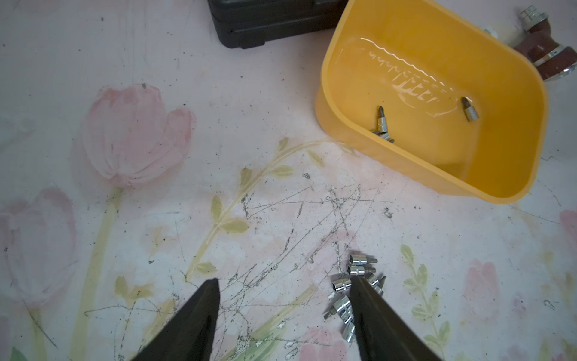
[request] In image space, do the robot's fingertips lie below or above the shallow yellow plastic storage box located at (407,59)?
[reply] Below
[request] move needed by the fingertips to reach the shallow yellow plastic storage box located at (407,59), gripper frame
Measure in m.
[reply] Right 0.164 meters; up 0.096 meters; forward 0.244 meters
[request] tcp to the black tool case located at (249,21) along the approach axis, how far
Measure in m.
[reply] Approx. 0.191 meters
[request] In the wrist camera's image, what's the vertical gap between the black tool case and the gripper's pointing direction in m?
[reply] Up 0.127 meters
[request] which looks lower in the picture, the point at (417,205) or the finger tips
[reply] The finger tips
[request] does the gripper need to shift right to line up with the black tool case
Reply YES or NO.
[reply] NO
